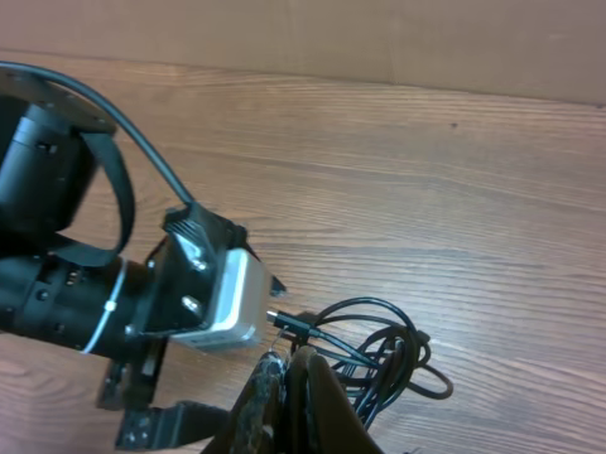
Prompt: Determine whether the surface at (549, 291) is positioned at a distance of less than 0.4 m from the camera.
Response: No

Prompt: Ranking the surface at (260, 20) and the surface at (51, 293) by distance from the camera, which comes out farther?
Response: surface at (260, 20)

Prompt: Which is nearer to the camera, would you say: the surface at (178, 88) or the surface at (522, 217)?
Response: surface at (522, 217)

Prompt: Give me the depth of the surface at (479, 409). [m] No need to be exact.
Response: 0.47

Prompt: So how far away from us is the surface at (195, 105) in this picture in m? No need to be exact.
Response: 0.69

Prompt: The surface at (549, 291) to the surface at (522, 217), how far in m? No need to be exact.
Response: 0.10

